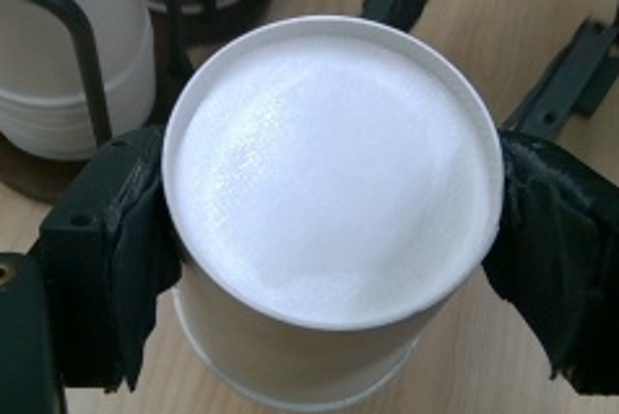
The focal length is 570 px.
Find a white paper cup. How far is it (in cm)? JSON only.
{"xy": [334, 154], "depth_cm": 9.3}
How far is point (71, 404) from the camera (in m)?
0.21
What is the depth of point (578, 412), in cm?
23.9
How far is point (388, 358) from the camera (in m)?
0.10
